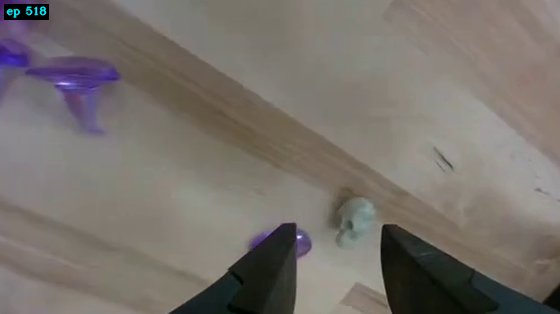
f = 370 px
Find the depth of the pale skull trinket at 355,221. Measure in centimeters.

Approximately 14.4 cm.

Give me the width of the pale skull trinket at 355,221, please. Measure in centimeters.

Approximately 1.4 cm.

